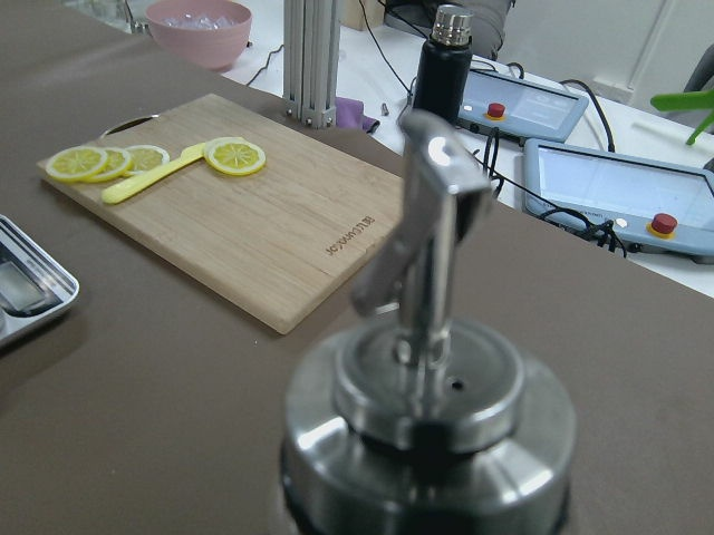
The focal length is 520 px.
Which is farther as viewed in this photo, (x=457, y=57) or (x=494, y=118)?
(x=494, y=118)

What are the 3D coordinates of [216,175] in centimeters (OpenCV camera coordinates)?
(-14.5, -9.3, 52.9)

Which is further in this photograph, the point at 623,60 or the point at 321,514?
the point at 623,60

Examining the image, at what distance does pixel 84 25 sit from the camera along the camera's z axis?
2.792 feet

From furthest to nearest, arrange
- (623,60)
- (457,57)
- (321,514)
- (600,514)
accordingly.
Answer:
(623,60)
(457,57)
(600,514)
(321,514)

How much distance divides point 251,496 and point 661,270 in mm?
596

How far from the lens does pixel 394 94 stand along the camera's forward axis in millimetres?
1012

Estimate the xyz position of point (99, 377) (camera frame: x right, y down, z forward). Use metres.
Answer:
(-0.180, 0.078, 0.359)

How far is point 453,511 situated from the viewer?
123 mm

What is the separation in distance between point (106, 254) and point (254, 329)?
0.159m

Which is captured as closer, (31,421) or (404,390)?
(404,390)

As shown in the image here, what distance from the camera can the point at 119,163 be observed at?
0.514 m

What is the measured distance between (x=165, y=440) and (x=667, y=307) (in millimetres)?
433

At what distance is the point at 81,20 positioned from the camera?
867 millimetres

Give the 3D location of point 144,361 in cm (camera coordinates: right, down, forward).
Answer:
(-15.5, 6.9, 37.3)

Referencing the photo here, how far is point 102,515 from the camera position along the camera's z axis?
292 mm

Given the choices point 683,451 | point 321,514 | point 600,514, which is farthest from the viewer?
point 683,451

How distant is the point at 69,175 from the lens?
0.493 metres

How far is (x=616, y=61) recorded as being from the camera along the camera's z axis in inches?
84.48

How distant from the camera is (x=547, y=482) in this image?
0.133m

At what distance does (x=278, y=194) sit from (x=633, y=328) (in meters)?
0.347

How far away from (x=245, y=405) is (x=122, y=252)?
0.650ft

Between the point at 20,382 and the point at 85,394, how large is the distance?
4.6cm
